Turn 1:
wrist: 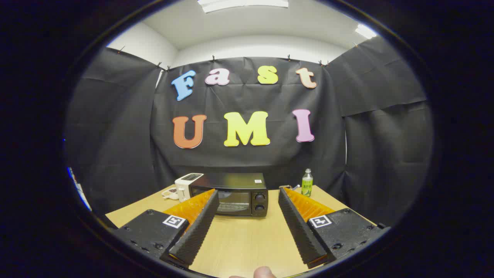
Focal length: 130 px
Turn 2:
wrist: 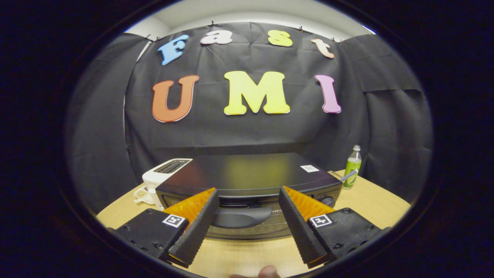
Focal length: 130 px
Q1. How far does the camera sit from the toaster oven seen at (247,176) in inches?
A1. around 9.1 inches

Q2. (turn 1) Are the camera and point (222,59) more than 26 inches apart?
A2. yes

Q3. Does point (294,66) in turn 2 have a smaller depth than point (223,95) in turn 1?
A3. yes

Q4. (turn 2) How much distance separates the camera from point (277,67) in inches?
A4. around 24.7 inches

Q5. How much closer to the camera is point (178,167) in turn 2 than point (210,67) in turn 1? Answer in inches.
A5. 27.4 inches

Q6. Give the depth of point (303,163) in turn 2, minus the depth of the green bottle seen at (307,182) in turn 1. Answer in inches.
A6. -12.1 inches

